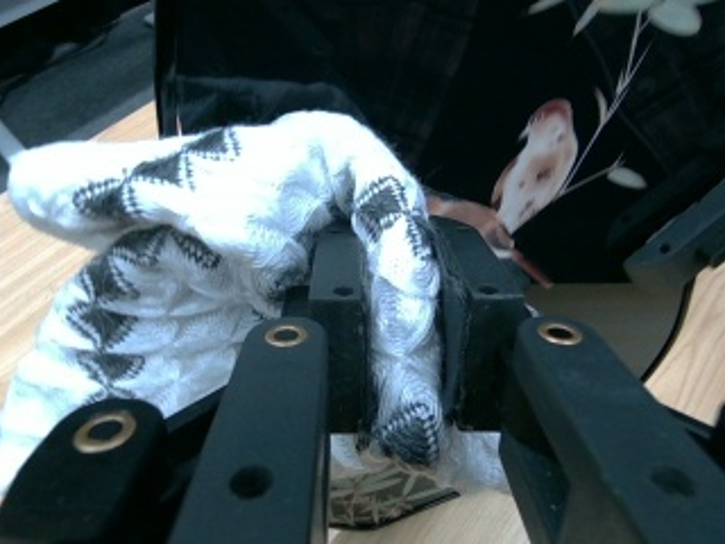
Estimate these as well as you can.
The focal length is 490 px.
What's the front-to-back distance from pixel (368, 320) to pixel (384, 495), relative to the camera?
116 millimetres
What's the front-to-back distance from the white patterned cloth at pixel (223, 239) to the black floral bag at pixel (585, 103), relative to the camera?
27 millimetres
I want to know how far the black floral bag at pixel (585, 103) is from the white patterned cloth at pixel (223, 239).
88 millimetres
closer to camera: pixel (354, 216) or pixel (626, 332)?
pixel (354, 216)
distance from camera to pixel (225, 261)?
93 millimetres
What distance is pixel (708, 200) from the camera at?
144 millimetres
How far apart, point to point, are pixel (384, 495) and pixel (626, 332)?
116 millimetres
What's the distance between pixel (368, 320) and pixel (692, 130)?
106 millimetres
